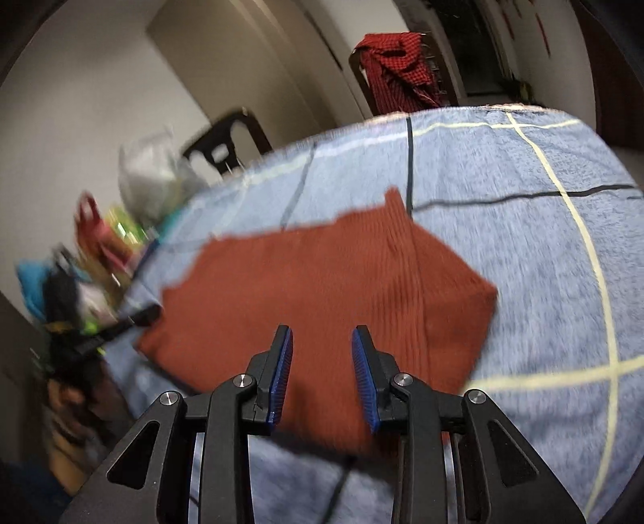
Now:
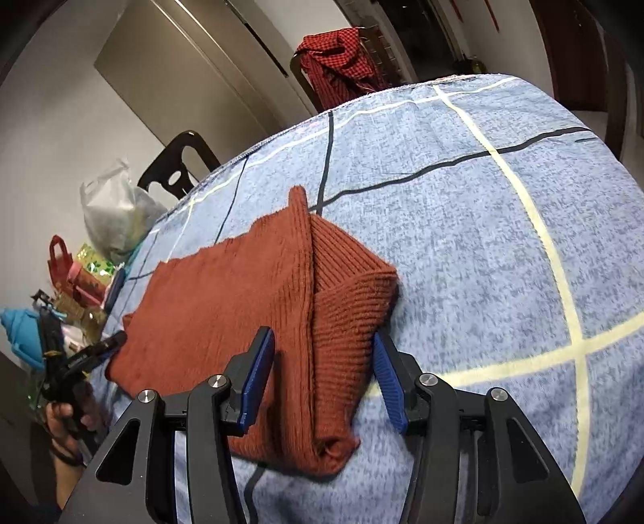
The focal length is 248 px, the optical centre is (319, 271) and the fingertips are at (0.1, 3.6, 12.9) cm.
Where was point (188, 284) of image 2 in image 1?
[252, 266]
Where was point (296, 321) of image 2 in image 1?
[411, 322]
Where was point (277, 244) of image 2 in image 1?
[374, 242]
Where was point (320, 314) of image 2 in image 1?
[431, 316]
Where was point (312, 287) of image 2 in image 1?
[421, 291]
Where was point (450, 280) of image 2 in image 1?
[534, 301]
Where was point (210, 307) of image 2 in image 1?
[285, 294]
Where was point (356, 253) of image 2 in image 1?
[457, 265]
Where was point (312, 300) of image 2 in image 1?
[423, 303]
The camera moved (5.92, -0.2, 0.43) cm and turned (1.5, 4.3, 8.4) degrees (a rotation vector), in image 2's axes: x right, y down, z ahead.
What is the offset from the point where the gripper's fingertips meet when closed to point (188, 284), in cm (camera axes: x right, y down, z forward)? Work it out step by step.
Same point in image 1: (252, 266)
Lens distortion: too large to triangulate
Depth ≈ 25.8 cm
Right of the camera ≈ -15.2 cm
Down from the camera ≈ 1.6 cm
Offset = (right, down, depth) − fingertips = (-15.2, 1.6, 25.8) − (0.1, 3.6, 12.9) = (-15.3, -2.0, 12.9) cm
Between the fingers? no
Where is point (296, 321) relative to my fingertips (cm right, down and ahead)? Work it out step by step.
Same point in image 1: (411, 322)
Lens distortion: too large to triangulate
Depth ≈ 12.9 cm
Right of the camera = (x − centre x) × depth ÷ focal length = (296 − 319) × 12.9 ÷ 248 = -1.2 cm
Down from the camera = (y − centre y) × depth ÷ focal length = (321 − 271) × 12.9 ÷ 248 = 2.6 cm
Offset = (right, down, depth) − fingertips = (-1.2, 2.6, 12.9) − (0.1, 3.6, 12.9) = (-1.3, -1.0, 0.0) cm
Between the fingers? yes
